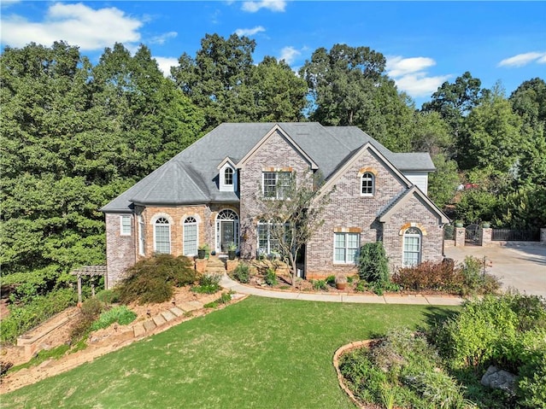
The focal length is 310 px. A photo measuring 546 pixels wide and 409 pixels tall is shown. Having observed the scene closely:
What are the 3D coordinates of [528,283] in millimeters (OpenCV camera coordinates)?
(13828, 4301, 16948)

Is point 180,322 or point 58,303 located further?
point 58,303

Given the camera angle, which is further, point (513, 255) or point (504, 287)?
point (513, 255)

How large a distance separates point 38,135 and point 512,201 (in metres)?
41.2

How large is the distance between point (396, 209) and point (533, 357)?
9.95 metres

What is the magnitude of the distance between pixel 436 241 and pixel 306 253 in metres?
7.02

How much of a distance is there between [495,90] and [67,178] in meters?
61.6

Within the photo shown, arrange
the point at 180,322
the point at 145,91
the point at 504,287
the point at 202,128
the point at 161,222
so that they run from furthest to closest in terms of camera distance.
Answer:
1. the point at 202,128
2. the point at 145,91
3. the point at 161,222
4. the point at 504,287
5. the point at 180,322

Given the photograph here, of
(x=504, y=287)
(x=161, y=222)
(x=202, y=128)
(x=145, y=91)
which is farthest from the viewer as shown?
(x=202, y=128)

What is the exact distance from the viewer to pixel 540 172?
3180 centimetres

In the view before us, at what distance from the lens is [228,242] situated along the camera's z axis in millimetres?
22661

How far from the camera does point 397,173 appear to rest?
17.3 meters

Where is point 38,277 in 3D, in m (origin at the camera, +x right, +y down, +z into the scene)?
(-17.21, 5.40, 23.07)

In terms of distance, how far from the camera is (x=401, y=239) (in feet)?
55.9

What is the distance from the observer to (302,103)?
47.4 meters

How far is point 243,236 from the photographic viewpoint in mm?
20784

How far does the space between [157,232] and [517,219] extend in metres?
30.9

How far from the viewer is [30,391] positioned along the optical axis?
10394 millimetres

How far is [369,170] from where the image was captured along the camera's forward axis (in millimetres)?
17570

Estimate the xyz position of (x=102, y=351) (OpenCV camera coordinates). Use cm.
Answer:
(-661, 569, 1214)

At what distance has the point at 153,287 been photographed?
1559 cm

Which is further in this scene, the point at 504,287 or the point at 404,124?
the point at 404,124

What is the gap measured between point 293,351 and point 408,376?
361cm
